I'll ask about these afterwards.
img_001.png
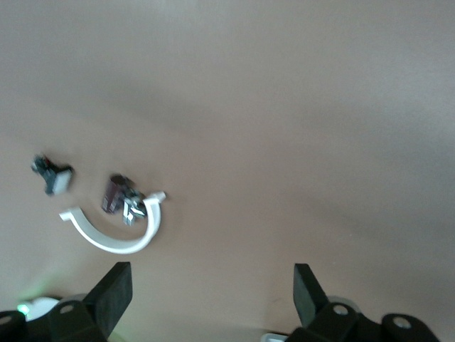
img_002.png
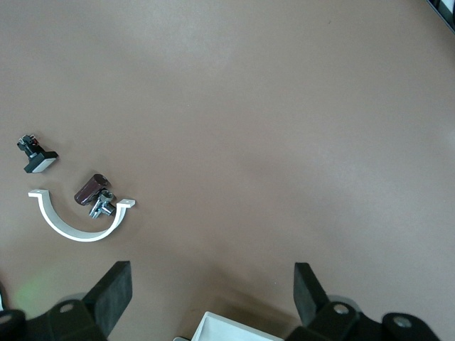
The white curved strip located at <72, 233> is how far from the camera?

About 54.0 centimetres

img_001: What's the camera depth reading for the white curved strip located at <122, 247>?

About 48.3 centimetres

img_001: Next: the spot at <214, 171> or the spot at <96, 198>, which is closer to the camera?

The spot at <214, 171>

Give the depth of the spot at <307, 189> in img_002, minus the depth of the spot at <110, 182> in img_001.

7.9 centimetres

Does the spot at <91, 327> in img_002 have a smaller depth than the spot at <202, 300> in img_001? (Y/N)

Y

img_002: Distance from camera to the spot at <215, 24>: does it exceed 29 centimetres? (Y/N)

Y

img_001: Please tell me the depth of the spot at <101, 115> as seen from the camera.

About 41.1 centimetres

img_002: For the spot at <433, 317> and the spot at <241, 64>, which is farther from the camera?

The spot at <433, 317>

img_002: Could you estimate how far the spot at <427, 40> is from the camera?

About 42.9 centimetres

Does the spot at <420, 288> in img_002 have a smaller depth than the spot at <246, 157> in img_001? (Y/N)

N

